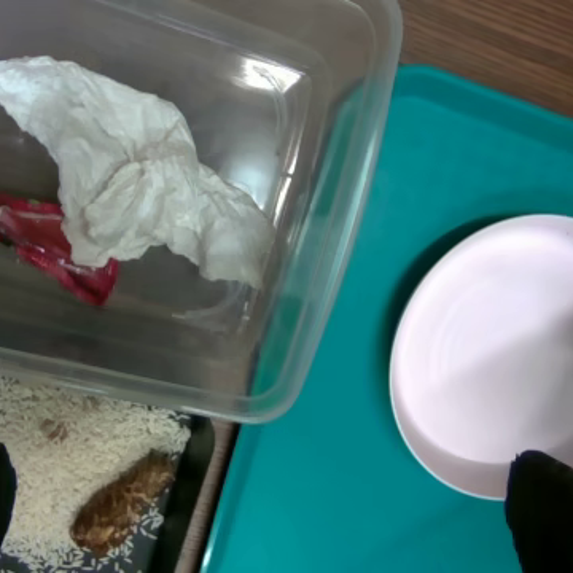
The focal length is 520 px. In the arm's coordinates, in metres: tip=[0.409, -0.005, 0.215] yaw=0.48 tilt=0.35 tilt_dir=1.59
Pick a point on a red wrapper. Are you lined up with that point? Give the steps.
Red wrapper: at (23, 222)
Spot straight below the gripper: (202, 292)
Offset right in the image ≈ -0.090 m
Offset up in the image ≈ 0.042 m
Image right, in the arm's axes = (cos(yaw), sin(yaw)) = (cos(0.48), sin(0.48)) = (0.887, 0.462)
Image up, in the arm's axes = (-sin(yaw), cos(yaw)) = (-0.462, 0.887)
Move = offset right × image right + offset up × image up = -0.090 × (0.887, 0.462) + 0.042 × (-0.462, 0.887) = (-0.099, -0.004) m
Target = tip + move = (0.409, -0.005) + (-0.099, -0.004) = (0.310, -0.009) m
Distance to move = √((-0.099)² + (-0.004)²) = 0.099 m
Lined up (within 0.02 m)? 0.099 ≥ 0.02, so no
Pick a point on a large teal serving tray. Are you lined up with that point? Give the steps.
Large teal serving tray: at (333, 506)
Spot straight below the gripper: (202, 292)
Offset right in the image ≈ 0.085 m
Offset up in the image ≈ -0.148 m
Image right, in the arm's axes = (cos(yaw), sin(yaw)) = (cos(0.48), sin(0.48)) = (0.887, 0.462)
Image up, in the arm's axes = (-sin(yaw), cos(yaw)) = (-0.462, 0.887)
Move = offset right × image right + offset up × image up = 0.085 × (0.887, 0.462) + (-0.148) × (-0.462, 0.887) = (0.144, -0.092) m
Target = tip + move = (0.409, -0.005) + (0.144, -0.092) = (0.553, -0.097) m
Distance to move = √(0.144² + (-0.092)²) = 0.171 m
Lined up (within 0.02 m)? 0.171 ≥ 0.02, so no
